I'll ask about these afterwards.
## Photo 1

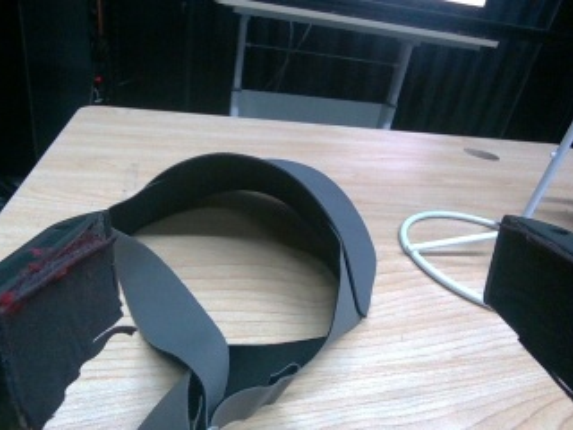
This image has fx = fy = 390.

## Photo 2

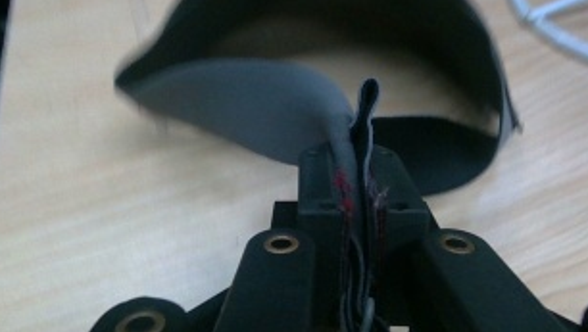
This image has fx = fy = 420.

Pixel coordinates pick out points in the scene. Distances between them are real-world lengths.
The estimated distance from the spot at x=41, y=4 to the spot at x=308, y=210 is 11.3 in.
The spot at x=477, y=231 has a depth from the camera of 6.1 in.
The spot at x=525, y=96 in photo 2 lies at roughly 7.6 in from the camera.
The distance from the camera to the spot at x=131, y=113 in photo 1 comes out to 19.1 in.
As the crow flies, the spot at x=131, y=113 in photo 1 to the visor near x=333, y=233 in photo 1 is 15.1 in.
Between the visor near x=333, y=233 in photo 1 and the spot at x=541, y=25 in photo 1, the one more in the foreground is the visor near x=333, y=233 in photo 1.
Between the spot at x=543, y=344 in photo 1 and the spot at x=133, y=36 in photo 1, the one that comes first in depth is the spot at x=543, y=344 in photo 1.
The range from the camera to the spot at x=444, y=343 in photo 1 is 8.5 in.
